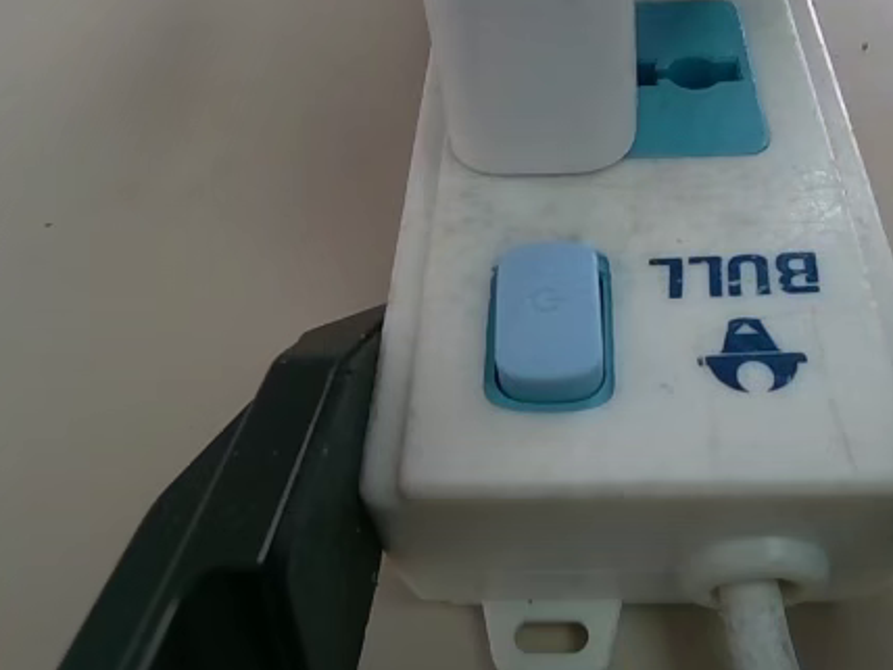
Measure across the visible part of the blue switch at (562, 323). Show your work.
Physical size: about 1.1 cm
Opposite edges: (495, 323), (604, 323)
Apparent size = 604 - 495 = 109 px
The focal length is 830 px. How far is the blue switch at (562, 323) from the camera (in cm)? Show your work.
Depth = focal length * physical size / apparent size = 830 * 1.1 / 109 = 8.4 cm
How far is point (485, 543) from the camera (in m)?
0.083
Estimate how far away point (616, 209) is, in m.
0.099
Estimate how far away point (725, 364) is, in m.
0.084
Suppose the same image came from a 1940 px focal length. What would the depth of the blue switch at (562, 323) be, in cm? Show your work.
Depth = focal length * physical size / apparent size = 1940 * 1.1 / 109 = 19.6 cm
